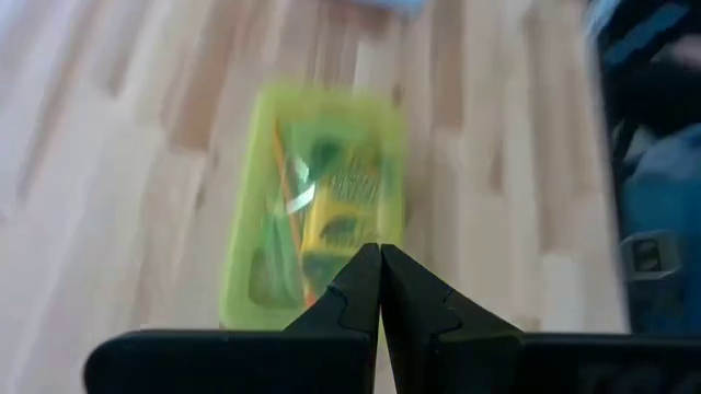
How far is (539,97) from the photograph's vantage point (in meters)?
0.408

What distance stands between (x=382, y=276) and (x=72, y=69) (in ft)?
1.223

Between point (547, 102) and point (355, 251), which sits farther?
point (547, 102)

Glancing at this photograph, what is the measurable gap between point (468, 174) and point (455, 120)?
6.1 cm

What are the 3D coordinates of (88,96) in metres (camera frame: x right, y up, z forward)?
(-0.236, 0.092, 0.313)

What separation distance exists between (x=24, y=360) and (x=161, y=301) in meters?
0.099

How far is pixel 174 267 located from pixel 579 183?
41.7 cm

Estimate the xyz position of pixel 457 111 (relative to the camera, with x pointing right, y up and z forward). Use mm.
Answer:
(113, 96, 382)

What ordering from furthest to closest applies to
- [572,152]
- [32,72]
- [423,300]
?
[572,152] → [32,72] → [423,300]

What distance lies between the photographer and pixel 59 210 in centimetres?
28.8

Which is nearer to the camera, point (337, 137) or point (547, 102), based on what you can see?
point (337, 137)

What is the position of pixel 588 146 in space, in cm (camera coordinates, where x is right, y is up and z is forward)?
(27.0, 6.2, 40.3)

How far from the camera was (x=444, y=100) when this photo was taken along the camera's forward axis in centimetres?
38.2

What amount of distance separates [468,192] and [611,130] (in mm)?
211

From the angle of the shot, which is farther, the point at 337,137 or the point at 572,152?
the point at 572,152

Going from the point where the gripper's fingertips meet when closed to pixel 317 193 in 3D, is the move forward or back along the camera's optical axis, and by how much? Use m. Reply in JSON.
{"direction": "forward", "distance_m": 0.220}

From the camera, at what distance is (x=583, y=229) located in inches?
14.77

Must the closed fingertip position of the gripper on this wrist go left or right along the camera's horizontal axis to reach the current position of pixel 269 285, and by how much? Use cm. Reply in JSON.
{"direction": "left", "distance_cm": 8.1}

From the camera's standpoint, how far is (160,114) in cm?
32.1

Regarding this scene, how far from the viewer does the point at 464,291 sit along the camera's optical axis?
334 mm

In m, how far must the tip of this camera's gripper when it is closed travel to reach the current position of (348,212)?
0.221

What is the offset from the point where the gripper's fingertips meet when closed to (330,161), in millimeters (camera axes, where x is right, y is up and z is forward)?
(-32, 56, 230)

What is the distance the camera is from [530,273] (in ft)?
1.156

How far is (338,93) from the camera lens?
360mm

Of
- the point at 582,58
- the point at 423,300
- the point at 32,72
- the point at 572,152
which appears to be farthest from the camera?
the point at 582,58

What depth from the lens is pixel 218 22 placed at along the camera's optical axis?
14.00 inches

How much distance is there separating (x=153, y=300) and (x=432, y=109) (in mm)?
316
